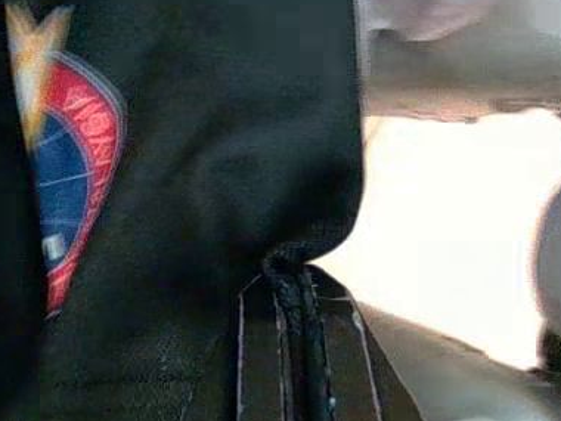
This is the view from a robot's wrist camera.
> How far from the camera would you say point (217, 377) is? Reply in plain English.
Approximately 3.1in.
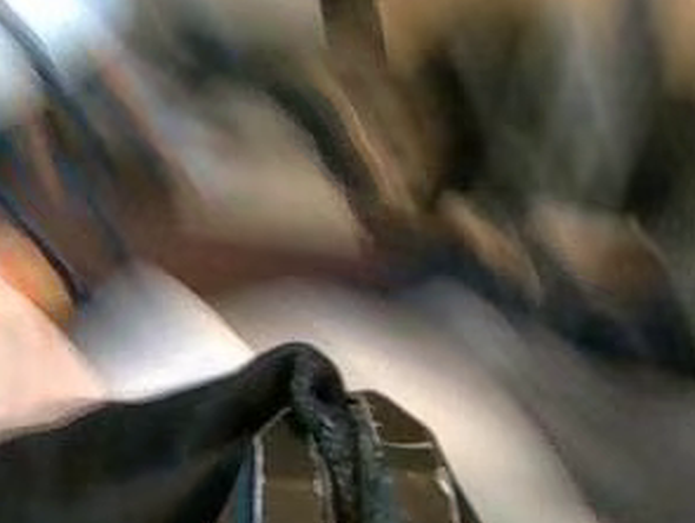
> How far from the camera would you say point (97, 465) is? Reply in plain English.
Approximately 4.7in.
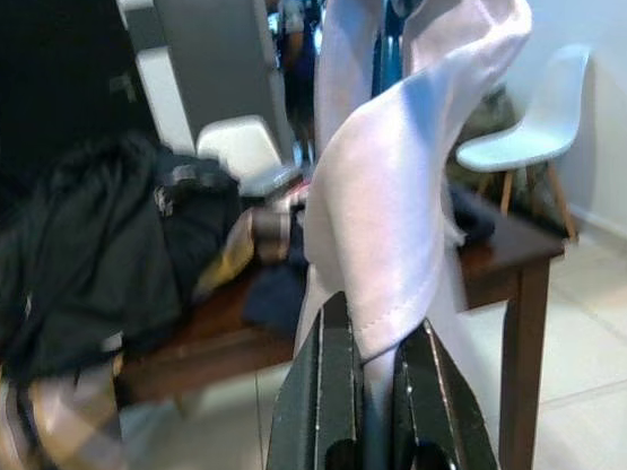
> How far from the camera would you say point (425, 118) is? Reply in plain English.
Approximately 3.6in.
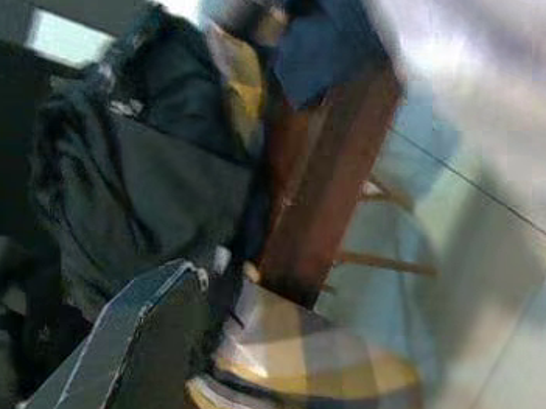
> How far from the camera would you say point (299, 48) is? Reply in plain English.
Approximately 22.0in.
